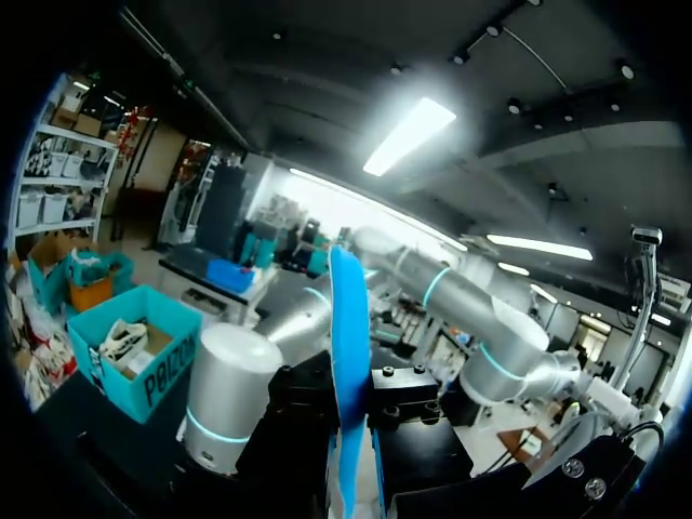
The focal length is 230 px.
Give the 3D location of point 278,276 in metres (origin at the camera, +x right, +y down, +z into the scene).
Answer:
(-0.716, 0.103, 2.139)

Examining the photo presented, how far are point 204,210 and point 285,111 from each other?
112.79 inches

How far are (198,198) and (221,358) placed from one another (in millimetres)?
4751

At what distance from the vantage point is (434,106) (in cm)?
133.0

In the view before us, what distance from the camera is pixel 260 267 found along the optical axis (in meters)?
1.975

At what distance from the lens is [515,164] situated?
221.9cm

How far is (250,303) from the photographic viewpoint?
1.367m

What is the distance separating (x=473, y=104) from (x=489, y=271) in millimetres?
4417

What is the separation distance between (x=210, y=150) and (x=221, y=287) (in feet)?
12.166

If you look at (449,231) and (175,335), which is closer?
(175,335)

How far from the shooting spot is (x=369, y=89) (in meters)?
2.145

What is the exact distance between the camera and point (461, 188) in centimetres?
360.6

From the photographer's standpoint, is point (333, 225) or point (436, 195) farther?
point (333, 225)

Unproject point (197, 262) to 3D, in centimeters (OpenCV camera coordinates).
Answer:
(-120.6, -2.7, 148.6)

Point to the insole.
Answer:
[348,368]

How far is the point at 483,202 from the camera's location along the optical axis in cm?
358.9

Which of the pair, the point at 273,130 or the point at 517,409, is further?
the point at 273,130

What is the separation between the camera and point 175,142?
118.02 inches
